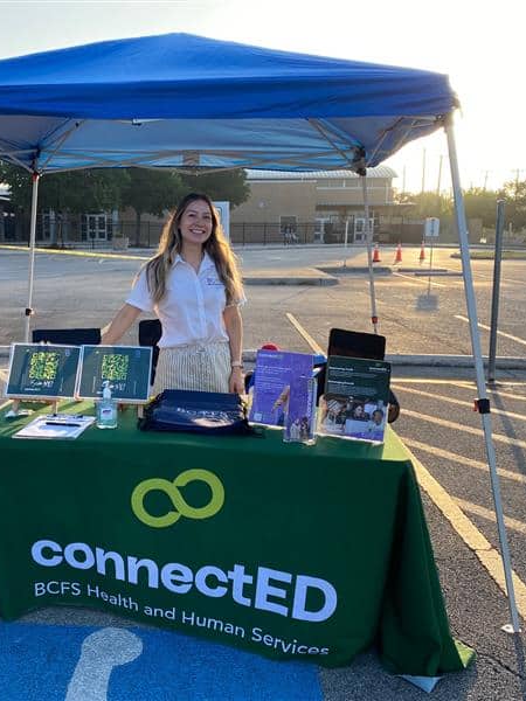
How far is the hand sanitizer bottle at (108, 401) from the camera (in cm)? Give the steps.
Edge pixels: (109, 380), (106, 429)
Actual size ≈ 23.1 cm
Size in pixels = √((109 - 106)² + (429 - 380)²) = 49 px
Focal length ≈ 640 px
Distance = focal length · actual size / size in pixels = 640 · 23.1 / 49 = 301.7 cm
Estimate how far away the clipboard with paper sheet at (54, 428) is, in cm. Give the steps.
Edge pixels: (13, 436), (94, 419)
Actual size ≈ 39.3 cm
Size in pixels = √((94 - 13)² + (436 - 419)²) = 83 px
Distance = focal length · actual size / size in pixels = 640 · 39.3 / 83 = 303.0 cm
